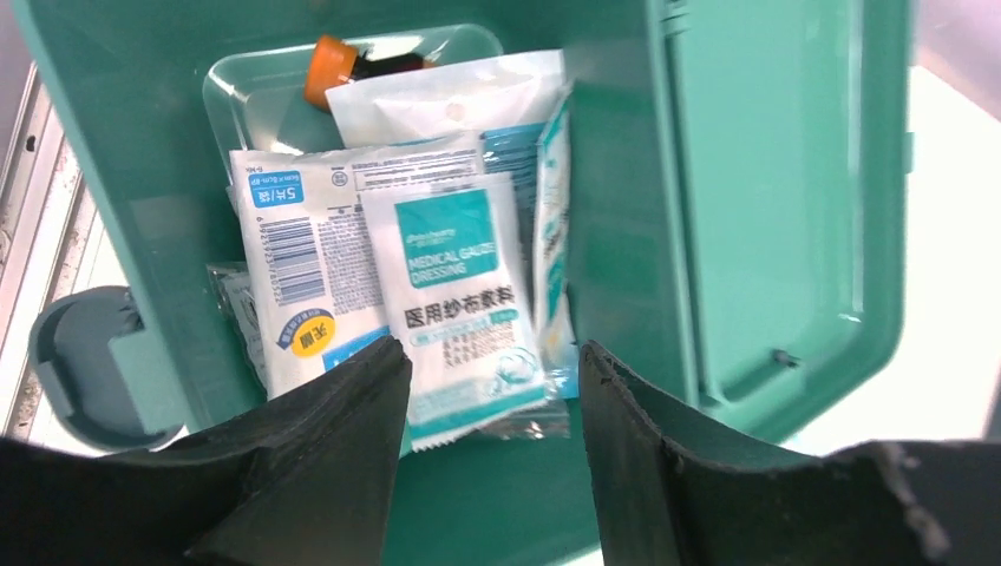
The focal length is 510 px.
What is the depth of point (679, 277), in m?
0.170
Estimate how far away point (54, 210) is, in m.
0.237
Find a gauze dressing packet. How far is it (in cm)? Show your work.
Position in the image: (443, 232)
Opposite edges: (435, 182), (485, 425)
Size in pixels = sqrt((485 - 435)**2 + (425 - 182)**2) = 248 px
True size ~ 9.9 cm
Distance = focal length * true size / size in pixels = 510 * 9.9 / 248 = 20.4 cm
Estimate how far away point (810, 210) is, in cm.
24.7
